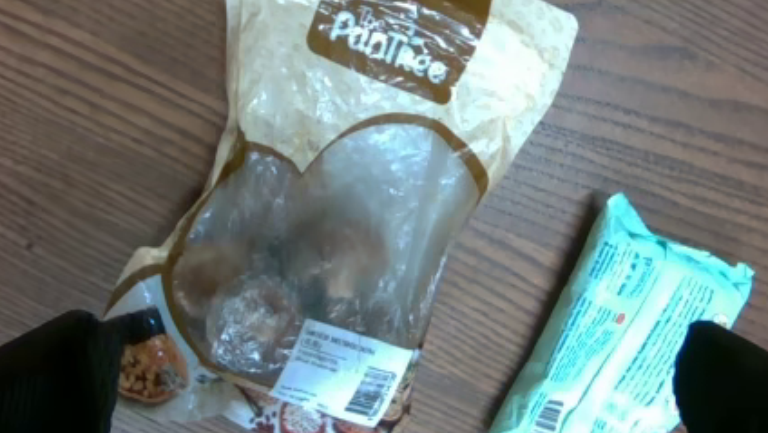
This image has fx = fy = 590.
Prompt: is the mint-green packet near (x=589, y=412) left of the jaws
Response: no

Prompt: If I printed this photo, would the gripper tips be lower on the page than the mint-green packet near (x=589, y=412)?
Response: No.

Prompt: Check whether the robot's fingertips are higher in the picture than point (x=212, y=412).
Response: Yes.

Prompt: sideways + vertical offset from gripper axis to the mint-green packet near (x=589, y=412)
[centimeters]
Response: The gripper should go 8.9 centimeters right and 15.4 centimeters down.

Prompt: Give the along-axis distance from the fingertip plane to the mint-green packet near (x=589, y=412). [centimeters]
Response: Around 11.2 centimeters forward.

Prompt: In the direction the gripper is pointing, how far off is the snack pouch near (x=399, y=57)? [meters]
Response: Around 0.171 meters to go.

